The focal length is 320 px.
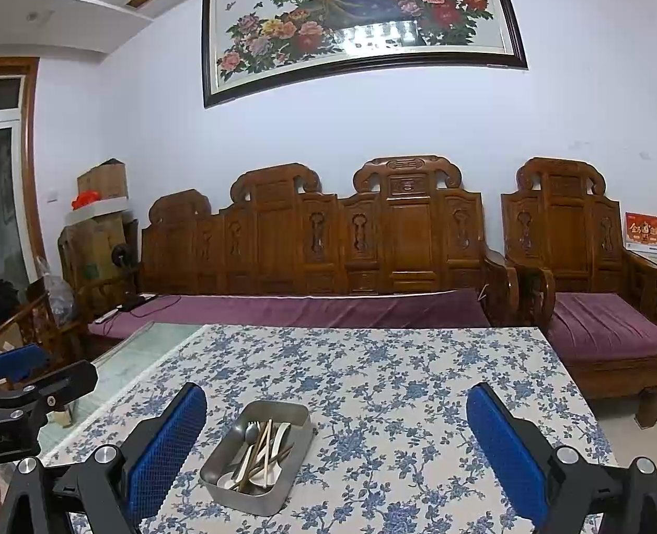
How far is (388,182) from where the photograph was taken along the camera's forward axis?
1.513 metres

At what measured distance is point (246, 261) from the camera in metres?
1.746

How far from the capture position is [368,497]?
36.7cm

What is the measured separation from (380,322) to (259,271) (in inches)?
31.41

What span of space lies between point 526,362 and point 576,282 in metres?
0.977

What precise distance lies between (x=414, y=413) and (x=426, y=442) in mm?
78

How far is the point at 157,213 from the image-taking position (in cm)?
195.0

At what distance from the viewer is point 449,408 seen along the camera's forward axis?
1.746ft

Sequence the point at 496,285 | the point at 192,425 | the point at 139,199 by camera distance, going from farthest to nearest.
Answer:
the point at 139,199
the point at 496,285
the point at 192,425

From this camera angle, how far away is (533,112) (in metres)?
1.231

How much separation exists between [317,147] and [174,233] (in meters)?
1.057

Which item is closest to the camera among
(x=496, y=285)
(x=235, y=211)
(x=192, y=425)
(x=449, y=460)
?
(x=192, y=425)

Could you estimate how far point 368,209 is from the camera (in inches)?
61.05

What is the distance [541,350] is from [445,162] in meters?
1.025

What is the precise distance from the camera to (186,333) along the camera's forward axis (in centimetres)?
101.3

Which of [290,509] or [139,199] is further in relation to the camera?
[139,199]

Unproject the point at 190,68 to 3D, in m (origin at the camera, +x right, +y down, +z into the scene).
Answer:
(-0.898, -1.321, 1.678)

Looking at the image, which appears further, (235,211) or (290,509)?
(235,211)

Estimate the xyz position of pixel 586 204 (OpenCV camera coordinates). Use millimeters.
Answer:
(1268, -346, 1197)

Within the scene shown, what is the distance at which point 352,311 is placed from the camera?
4.359 feet

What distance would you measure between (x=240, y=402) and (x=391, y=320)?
730mm

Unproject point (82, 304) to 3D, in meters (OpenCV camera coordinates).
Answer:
(-1.524, 0.190, 1.559)

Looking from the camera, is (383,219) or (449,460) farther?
(383,219)
